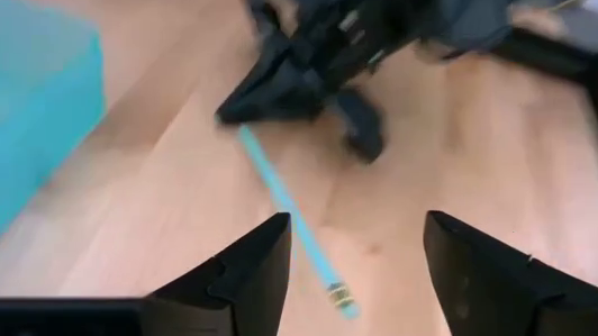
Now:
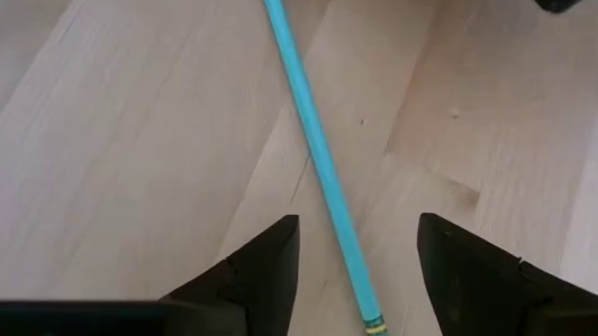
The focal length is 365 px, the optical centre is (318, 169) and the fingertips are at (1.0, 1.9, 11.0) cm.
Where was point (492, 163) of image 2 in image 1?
[385, 229]
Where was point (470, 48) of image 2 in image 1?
[363, 172]
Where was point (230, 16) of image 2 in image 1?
[229, 165]
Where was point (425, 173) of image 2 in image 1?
[347, 236]
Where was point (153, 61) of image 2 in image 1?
[188, 188]
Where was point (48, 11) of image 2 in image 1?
[133, 168]
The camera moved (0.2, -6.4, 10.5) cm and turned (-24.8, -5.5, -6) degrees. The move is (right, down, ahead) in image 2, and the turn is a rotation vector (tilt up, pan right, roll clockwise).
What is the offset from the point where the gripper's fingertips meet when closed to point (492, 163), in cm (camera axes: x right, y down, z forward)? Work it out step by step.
In image 1: (385, 229)
Lens distortion: small
With the camera's turn undone = (385, 229) rotated by (24.8, 5.5, 6) degrees = (426, 77)
Disparity in y = 77 − 163 = -86 px
Pixels from centre = 77 − 169 = -92 px
Depth = (focal length × move down − pixels from centre × move ahead) / disparity = (365 × (-6.4) − (-92) × 10.5) / (-86) = (-2336 − (-966)) / (-86) = -1370 / (-86) = 15.9 cm
Right of the camera = (x − centre x) × depth / focal length = (492 − 318) × 15.9 / 365 = 7.6 cm
Down from the camera = (y − centre y) × depth / focal length = (163 − 169) × 15.9 / 365 = -0.3 cm
Offset = (right, down, depth) − fingertips = (7.6, -0.3, 15.9) − (1.0, 1.9, 11.0) = (6.6, -2.2, 4.9) cm
Would the fingertips close on that exact spot? no
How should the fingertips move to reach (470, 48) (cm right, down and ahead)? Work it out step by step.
In image 1: (363, 172)
Lens distortion: small
With the camera's turn undone = (363, 172) rotated by (24.8, 5.5, 6) degrees = (414, 10)
Disparity in x = 414 − 470 = -56 px
Pixels from centre = 414 − 318 = 96 px
Depth = (focal length × move right − pixels from centre × move ahead) / disparity = (365 × 0.2 − 96 × 10.5) / (-56) = (73 − 1008) / (-56) = -935 / (-56) = 16.7 cm
Right of the camera = (x − centre x) × depth / focal length = (470 − 318) × 16.7 / 365 = 7.0 cm
Down from the camera = (y − centre y) × depth / focal length = (48 − 169) × 16.7 / 365 = -5.5 cm
Offset = (right, down, depth) − fingertips = (7.0, -5.5, 16.7) − (1.0, 1.9, 11.0) = (6.0, -7.4, 5.7) cm
Would the fingertips close on that exact spot? no
